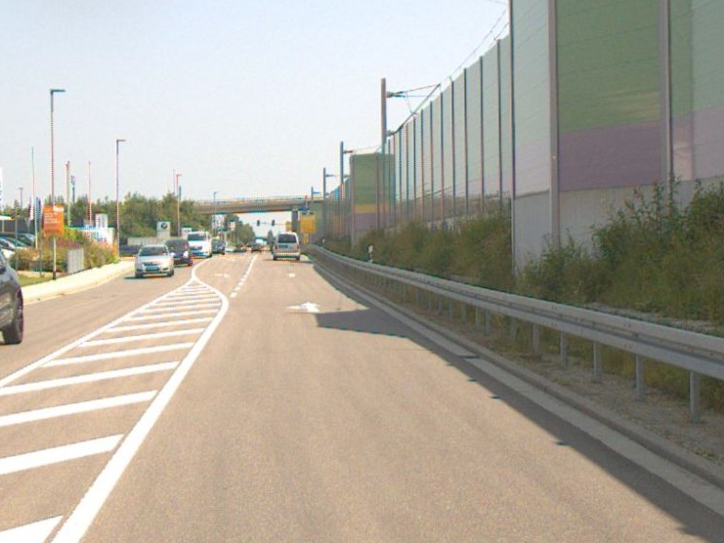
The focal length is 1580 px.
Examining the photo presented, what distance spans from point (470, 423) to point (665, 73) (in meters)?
13.8

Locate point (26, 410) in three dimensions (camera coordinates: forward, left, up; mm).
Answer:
(14757, 3133, -1237)

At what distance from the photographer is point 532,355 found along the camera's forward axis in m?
20.3

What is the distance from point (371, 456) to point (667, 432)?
2719 mm

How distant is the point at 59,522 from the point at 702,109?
17398 mm

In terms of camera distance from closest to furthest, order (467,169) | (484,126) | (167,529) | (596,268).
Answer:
(167,529), (596,268), (484,126), (467,169)

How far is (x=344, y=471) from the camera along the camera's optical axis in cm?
1076

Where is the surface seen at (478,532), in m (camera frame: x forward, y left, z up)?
(8.42, -0.62, -1.32)

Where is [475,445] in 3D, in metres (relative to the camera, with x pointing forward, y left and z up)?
(12.03, -0.86, -1.26)

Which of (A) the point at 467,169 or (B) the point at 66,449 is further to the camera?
(A) the point at 467,169

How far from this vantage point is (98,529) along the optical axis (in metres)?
8.48

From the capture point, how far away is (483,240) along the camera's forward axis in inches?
1597

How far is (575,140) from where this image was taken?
93.3 feet

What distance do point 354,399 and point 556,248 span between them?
548 inches

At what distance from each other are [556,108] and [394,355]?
9061mm

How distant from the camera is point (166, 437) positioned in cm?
1238

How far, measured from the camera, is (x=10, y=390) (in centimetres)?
1689

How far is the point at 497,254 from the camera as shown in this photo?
35.0m

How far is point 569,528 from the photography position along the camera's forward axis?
8.62m

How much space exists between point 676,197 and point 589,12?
13.3 feet

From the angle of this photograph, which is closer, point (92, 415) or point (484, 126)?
point (92, 415)

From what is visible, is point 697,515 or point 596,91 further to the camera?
point 596,91

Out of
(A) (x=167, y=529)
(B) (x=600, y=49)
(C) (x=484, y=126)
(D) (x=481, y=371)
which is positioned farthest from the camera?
(C) (x=484, y=126)
